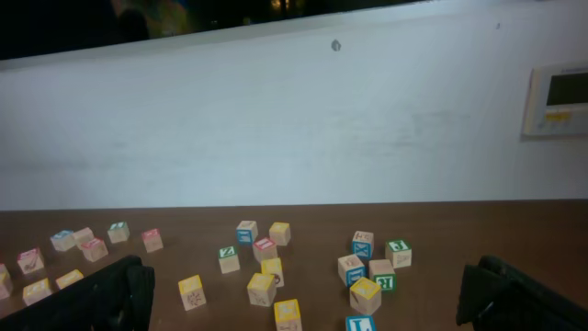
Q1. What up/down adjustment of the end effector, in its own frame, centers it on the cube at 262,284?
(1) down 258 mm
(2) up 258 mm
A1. (1)

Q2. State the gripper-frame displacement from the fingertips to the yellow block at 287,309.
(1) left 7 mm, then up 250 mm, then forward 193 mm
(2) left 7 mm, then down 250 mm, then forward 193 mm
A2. (2)

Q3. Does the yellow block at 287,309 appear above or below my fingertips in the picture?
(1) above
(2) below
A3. (2)

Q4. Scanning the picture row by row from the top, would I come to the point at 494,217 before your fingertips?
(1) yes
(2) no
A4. (1)

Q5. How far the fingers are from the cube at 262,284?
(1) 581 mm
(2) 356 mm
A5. (2)

